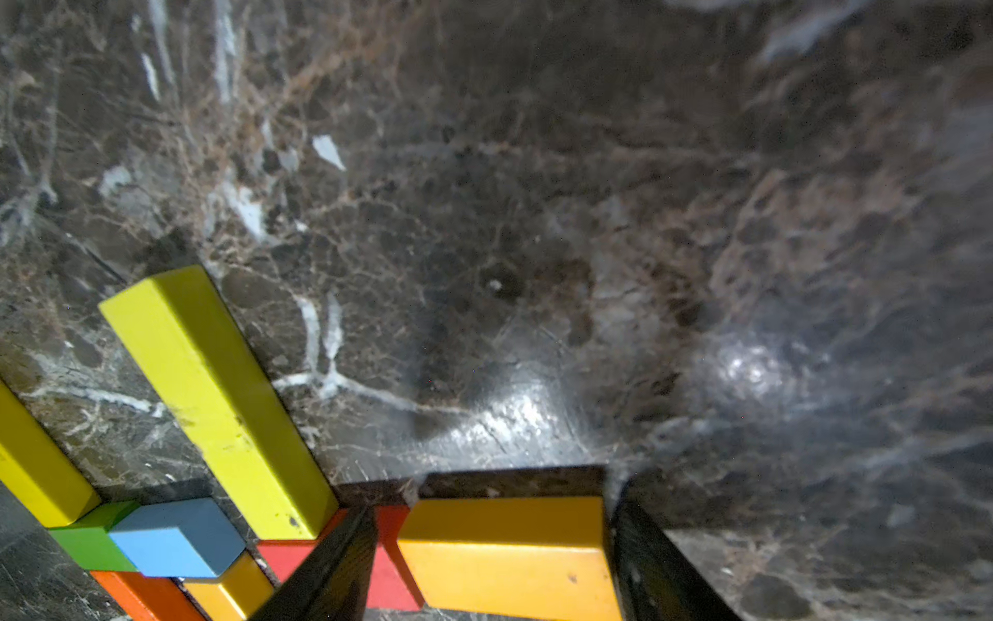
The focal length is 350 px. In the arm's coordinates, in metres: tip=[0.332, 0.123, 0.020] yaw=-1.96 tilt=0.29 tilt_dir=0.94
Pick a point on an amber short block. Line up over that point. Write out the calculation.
Amber short block: at (505, 549)
Going straight down, the gripper lands at: (494, 515)
Gap right in the image ≈ 0.005 m
Gap up in the image ≈ -0.003 m
Image right, in the arm's axes = (cos(yaw), sin(yaw)) = (cos(-1.96), sin(-1.96)) = (-0.379, -0.925)
Image up, in the arm's axes = (-sin(yaw), cos(yaw)) = (0.925, -0.379)
Move = gap right × image right + gap up × image up = 0.005 × (-0.379, -0.925) + (-0.003) × (0.925, -0.379) = (-0.005, -0.003) m
Goal = tip + move = (0.332, 0.123) + (-0.005, -0.003) = (0.327, 0.120) m
Length of the move = √((-0.005)² + (-0.003)²) = 0.006 m
Lined up already (within 0.02 m)? 0.006 < 0.02, so yes
